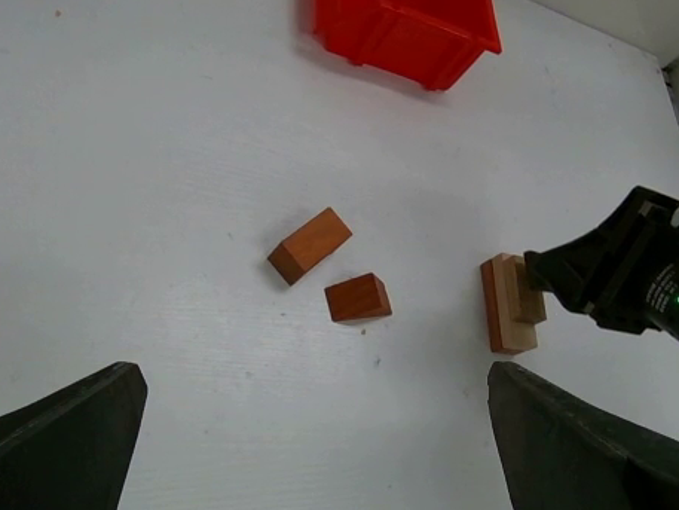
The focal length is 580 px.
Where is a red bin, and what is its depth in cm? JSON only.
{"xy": [406, 11], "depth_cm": 51.4}
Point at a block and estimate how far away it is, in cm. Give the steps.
Location: (323, 234)
Edge pixels: (278, 270), (341, 220)
Size in pixels = √((341 − 278)² + (270 − 220)²) = 80 px
Physical size ≈ 6.4 cm
Distance from the camera = focal length × physical size / size in pixels = 580 × 6.4 / 80 = 46.4 cm
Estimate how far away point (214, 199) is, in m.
0.453
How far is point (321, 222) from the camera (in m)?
0.454
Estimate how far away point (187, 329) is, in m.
0.409
